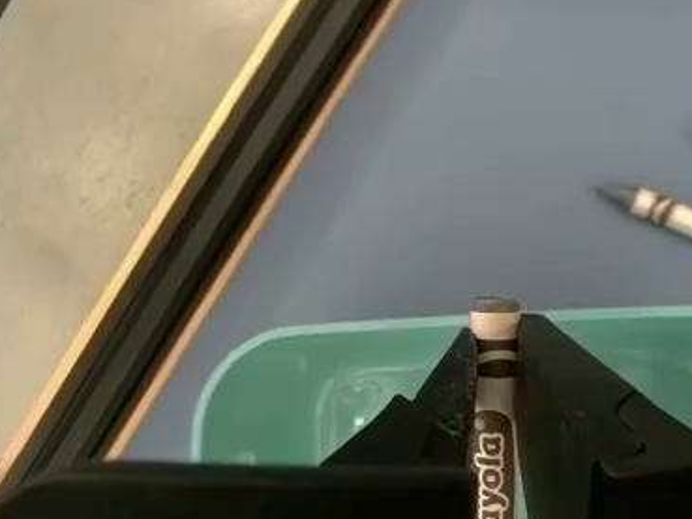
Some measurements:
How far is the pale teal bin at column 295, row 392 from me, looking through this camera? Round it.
19cm
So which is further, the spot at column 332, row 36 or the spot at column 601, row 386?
the spot at column 332, row 36
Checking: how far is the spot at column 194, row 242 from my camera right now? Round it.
22cm
